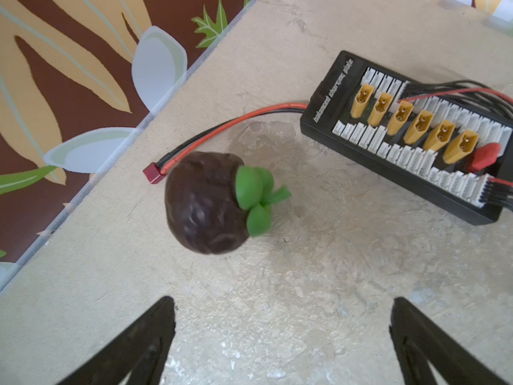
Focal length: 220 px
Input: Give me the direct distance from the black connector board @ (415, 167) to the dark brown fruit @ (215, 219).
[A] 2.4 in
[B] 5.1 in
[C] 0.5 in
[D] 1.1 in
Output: B
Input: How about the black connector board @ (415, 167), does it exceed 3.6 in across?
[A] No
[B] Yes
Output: A
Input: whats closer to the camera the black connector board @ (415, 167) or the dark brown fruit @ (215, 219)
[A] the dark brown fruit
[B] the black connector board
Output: A
